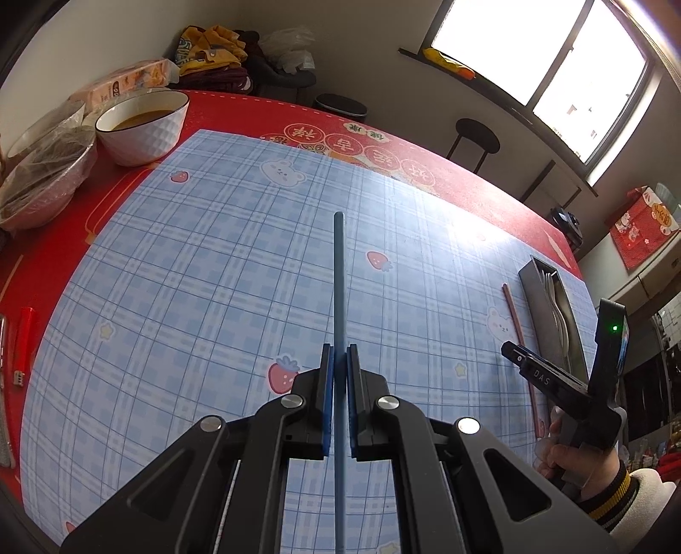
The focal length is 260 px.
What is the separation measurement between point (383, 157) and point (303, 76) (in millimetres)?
702

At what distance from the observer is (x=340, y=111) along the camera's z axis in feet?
2.89

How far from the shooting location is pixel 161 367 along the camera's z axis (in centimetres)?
16.0

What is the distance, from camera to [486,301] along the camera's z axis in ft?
1.01

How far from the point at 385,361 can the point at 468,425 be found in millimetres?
158

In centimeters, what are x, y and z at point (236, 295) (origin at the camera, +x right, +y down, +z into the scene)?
(-8.8, 1.1, 21.3)

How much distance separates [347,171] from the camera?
0.36 m

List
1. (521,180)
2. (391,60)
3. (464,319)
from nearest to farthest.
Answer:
(464,319) → (391,60) → (521,180)

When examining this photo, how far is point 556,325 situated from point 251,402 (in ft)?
1.25

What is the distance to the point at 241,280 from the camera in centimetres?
22.2

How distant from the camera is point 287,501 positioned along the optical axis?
0.446 ft

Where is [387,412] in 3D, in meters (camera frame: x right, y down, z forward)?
(0.015, 0.040, 0.075)

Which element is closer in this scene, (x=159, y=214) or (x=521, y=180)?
(x=159, y=214)

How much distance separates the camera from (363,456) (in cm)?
6.7

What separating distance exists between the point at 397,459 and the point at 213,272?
213 mm

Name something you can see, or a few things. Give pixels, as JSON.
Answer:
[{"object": "red lighter", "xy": [24, 341]}, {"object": "slim blue chopstick", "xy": [339, 277]}]

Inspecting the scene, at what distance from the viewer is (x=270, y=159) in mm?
333

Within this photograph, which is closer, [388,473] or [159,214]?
[388,473]
